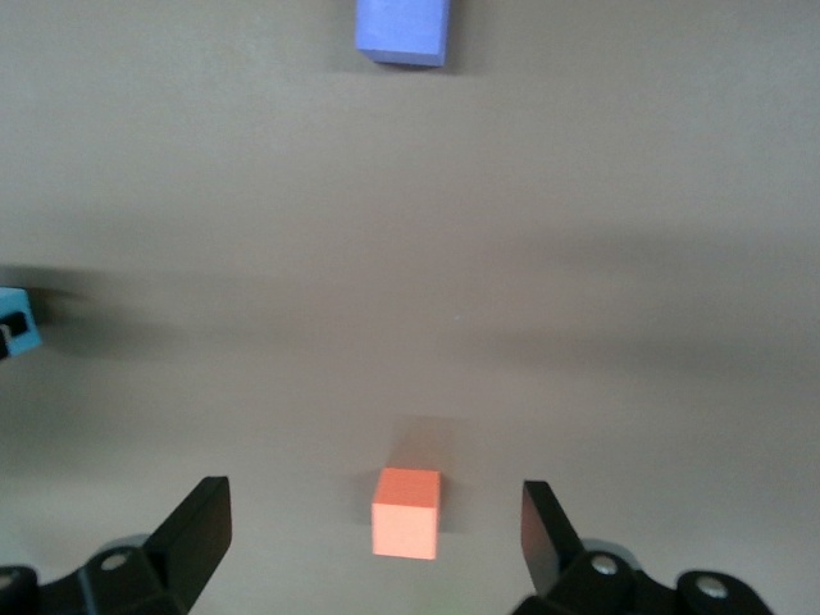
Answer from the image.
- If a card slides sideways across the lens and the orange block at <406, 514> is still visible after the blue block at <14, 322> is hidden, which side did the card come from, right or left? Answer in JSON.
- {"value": "left"}
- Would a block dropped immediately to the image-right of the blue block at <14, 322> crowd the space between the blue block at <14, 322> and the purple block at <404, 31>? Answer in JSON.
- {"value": "yes"}
